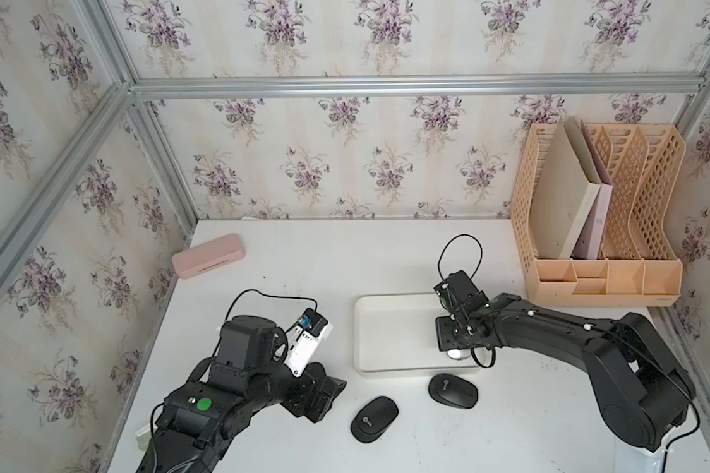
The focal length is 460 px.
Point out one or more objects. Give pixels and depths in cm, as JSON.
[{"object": "beige folder", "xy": [565, 185], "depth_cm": 100.9}, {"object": "pink folder", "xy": [590, 245], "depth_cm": 100.6}, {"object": "pink pencil case", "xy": [198, 258], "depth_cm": 111.5}]
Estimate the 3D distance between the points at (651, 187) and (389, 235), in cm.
66.7
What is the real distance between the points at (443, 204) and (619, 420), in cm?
80.3
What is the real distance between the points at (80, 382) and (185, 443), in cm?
49.6
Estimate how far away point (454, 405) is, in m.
0.89
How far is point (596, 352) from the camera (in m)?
0.51
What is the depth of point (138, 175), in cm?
106.0
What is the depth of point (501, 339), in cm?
69.2
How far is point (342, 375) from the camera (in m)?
0.95
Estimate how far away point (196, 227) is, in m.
1.22
